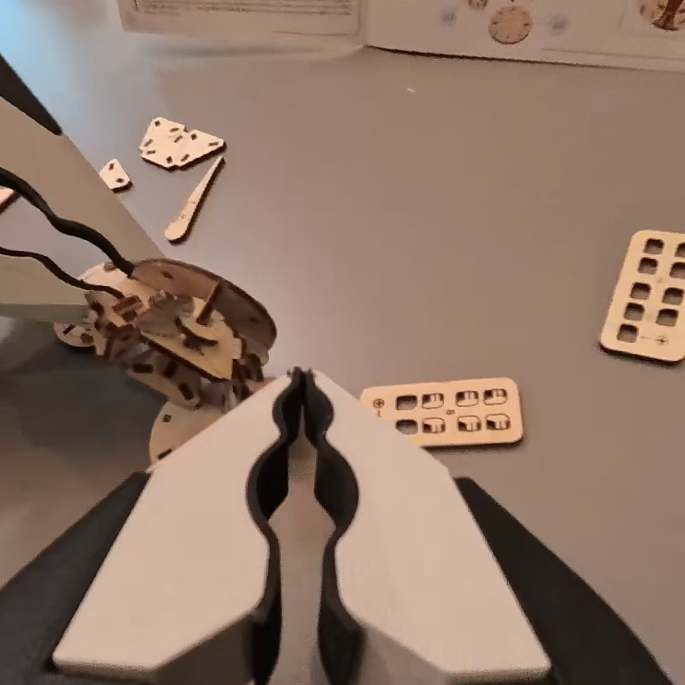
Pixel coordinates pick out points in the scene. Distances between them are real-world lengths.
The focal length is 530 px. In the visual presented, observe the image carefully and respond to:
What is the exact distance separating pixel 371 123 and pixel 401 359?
0.145 metres

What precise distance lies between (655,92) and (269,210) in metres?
0.174

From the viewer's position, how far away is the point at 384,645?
0.063 m

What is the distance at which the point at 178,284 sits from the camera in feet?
0.565

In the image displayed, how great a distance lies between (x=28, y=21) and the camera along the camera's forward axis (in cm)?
48.2

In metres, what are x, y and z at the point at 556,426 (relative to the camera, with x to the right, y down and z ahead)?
(0.069, 0.029, 0.176)

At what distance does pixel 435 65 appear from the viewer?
30.5cm

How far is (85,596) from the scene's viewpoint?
2.58 inches

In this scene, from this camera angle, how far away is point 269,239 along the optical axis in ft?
0.847

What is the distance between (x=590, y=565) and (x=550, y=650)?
0.100 meters

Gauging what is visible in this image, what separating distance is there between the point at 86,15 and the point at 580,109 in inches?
15.87

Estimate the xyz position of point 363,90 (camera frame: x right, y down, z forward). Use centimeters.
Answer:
(1.0, -13.0, 30.8)

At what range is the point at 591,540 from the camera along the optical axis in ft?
0.502

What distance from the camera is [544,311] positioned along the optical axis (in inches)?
7.98

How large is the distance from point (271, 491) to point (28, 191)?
132 mm

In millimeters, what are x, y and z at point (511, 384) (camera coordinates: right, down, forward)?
(57, 17, 184)

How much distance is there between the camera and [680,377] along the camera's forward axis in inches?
6.99
